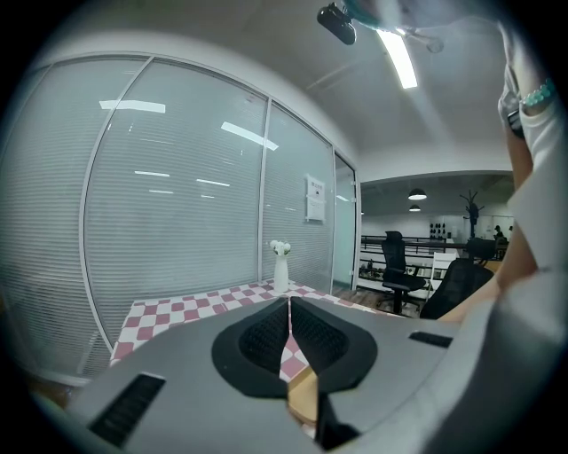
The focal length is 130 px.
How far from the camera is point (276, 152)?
106.8 cm

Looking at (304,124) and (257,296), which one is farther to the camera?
(304,124)

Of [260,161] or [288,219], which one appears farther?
[288,219]

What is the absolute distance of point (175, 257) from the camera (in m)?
0.611

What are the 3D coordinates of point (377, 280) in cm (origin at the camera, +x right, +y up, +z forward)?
(213.4, -122.6, 262.2)

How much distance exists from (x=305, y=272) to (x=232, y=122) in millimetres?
1476

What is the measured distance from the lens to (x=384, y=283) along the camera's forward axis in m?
0.919

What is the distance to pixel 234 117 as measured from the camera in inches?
31.65

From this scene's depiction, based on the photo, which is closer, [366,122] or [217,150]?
[217,150]

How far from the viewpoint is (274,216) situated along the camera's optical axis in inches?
41.98

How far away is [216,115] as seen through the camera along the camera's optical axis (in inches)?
28.04

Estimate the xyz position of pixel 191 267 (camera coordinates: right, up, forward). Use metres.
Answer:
(-0.545, -0.230, 0.667)

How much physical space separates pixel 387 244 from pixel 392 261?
0.874 ft

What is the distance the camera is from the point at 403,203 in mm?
3374

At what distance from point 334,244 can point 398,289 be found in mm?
952

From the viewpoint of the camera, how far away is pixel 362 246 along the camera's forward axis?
386.0 centimetres

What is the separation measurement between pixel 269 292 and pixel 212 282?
1.190 ft
